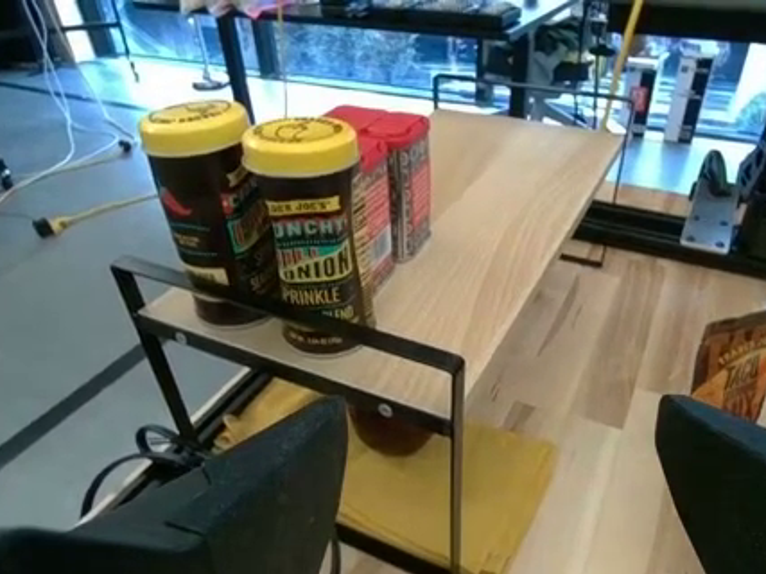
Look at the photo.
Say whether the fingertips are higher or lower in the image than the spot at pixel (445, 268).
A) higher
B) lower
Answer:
B
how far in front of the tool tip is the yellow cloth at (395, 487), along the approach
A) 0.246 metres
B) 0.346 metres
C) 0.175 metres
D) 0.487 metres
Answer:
A
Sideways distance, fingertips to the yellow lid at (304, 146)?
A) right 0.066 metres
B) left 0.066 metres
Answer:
B
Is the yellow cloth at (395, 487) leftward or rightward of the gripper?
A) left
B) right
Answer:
A
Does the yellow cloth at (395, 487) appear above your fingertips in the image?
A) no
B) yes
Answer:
A
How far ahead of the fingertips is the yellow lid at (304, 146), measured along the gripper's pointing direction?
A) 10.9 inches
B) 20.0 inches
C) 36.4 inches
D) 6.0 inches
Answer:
D
